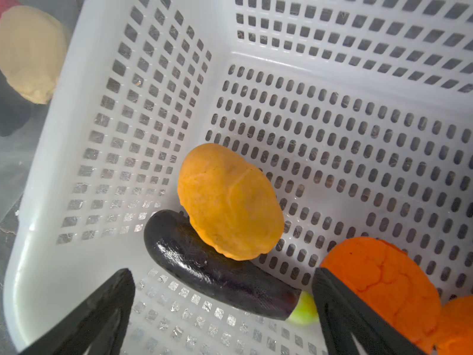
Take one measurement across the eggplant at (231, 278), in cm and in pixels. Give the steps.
Physical size ~ 14.0 cm
Edges: (146, 224), (304, 324)
Size in the image = sqrt((304 - 146)**2 + (324 - 224)**2) = 187 px
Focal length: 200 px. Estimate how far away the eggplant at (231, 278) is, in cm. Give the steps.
Distance from the camera = focal length * physical size / size in the image = 200 * 14.0 / 187 = 15.0 cm
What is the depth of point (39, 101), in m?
0.220
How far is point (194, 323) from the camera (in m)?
0.140
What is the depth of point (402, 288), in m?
0.110
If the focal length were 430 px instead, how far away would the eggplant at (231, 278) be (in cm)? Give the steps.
Distance from the camera = focal length * physical size / size in the image = 430 * 14.0 / 187 = 32.2 cm
